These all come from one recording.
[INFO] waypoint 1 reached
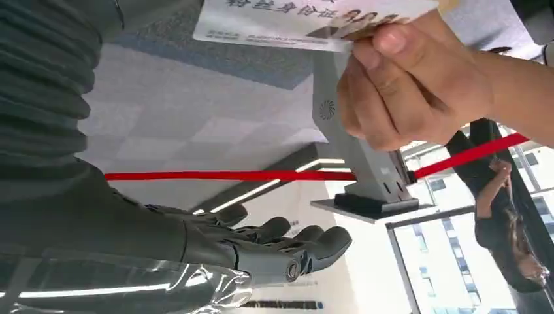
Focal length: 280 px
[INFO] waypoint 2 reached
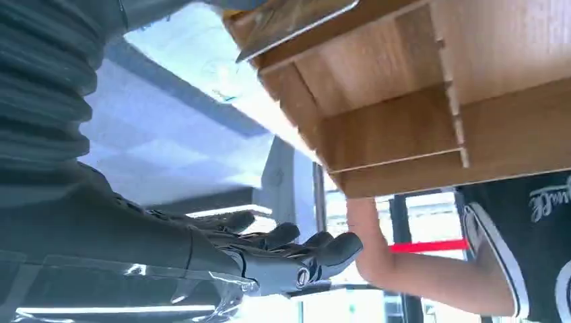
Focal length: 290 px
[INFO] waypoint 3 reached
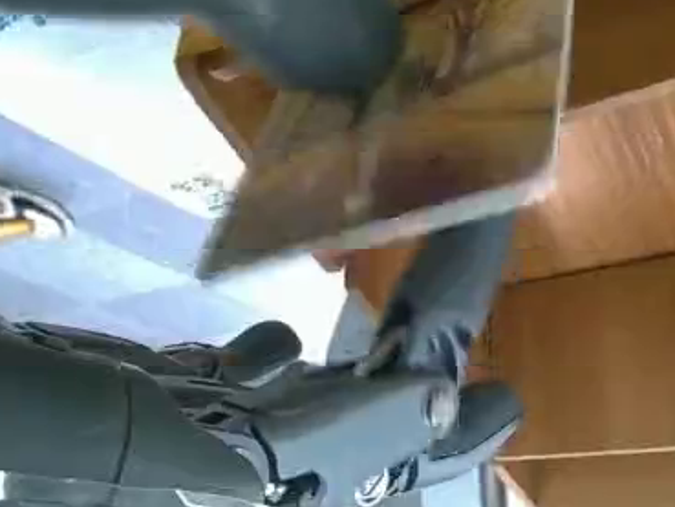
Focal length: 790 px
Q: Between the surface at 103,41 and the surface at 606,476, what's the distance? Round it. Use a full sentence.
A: A straight line from the surface at 103,41 to the surface at 606,476 would be 0.2 metres long.
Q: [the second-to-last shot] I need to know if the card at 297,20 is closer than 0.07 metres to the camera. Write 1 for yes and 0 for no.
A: 0
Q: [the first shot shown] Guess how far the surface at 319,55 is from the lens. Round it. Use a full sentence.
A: As far as I can tell, the surface at 319,55 is 1.4 metres from the camera.
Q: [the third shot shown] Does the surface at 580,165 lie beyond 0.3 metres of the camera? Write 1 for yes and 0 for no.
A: 0
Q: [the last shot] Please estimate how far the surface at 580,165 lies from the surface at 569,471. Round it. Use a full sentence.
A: From the surface at 580,165 to the surface at 569,471 it is 0.1 metres.
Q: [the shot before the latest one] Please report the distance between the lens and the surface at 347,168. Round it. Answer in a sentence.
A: The camera's distance to the surface at 347,168 comes out to 0.2 metres.
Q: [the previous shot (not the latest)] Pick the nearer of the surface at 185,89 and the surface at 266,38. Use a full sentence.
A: Between the surface at 185,89 and the surface at 266,38, the lens is nearest to the surface at 266,38.
